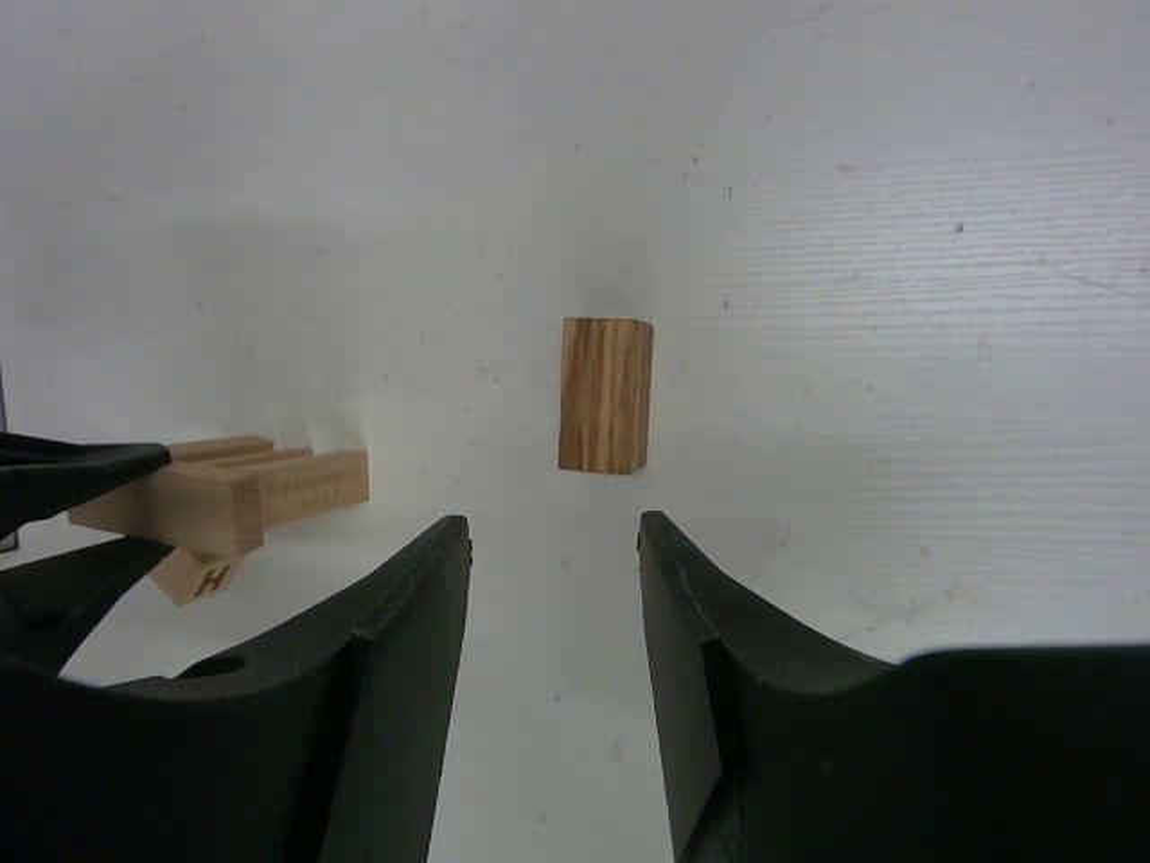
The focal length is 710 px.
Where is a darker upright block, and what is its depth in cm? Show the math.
Position in the image: (606, 394)
Opposite edges: (602, 474), (608, 319)
Apparent size = √((608 - 602)² + (474 - 319)²) = 155 px
Actual size ≈ 5.9 cm
Depth = focal length · actual size / apparent size = 710 · 5.9 / 155 = 27.0 cm
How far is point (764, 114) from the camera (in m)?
0.274
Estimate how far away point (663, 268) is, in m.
0.292
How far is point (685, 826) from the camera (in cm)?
8.4
